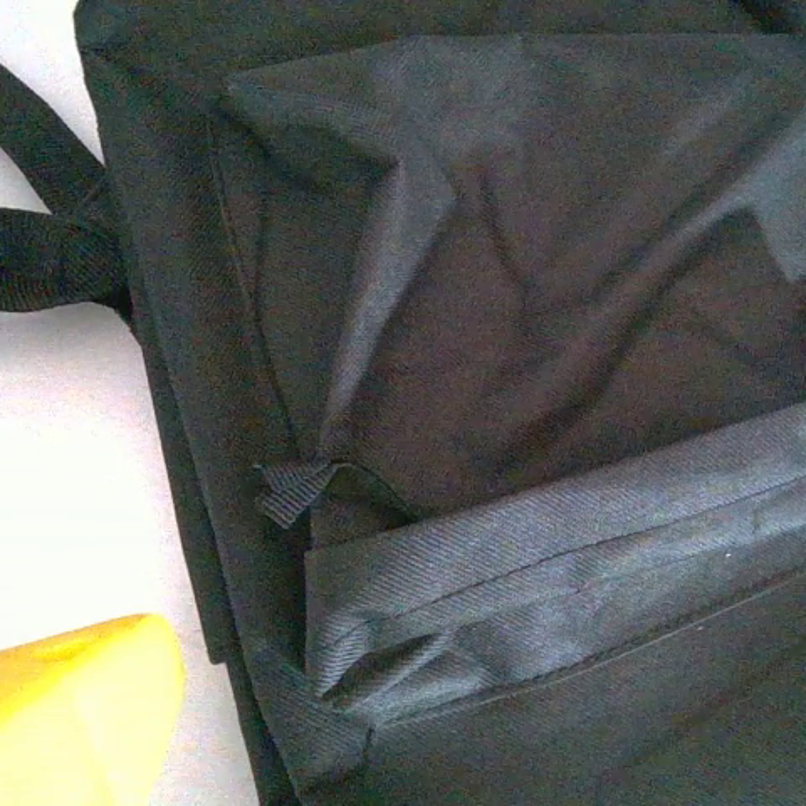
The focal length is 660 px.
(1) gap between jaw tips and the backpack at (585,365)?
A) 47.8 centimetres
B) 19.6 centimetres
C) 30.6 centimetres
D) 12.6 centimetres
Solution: D) 12.6 centimetres
